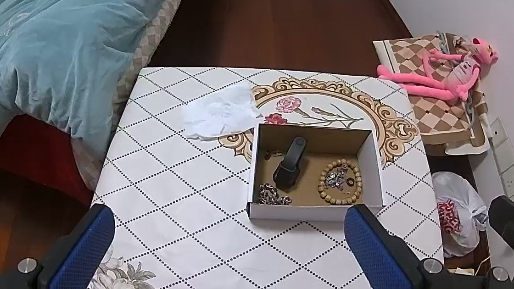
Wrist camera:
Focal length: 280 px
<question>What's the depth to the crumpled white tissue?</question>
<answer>Approximately 0.489 m.</answer>
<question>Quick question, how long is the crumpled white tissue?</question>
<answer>Estimated 0.132 m.</answer>
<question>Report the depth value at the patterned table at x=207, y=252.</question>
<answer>The depth is 0.358 m.</answer>
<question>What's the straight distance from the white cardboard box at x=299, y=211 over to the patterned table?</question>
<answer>My estimate is 0.137 m.</answer>
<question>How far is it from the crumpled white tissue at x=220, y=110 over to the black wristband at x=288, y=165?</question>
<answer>I'd say 0.167 m.</answer>
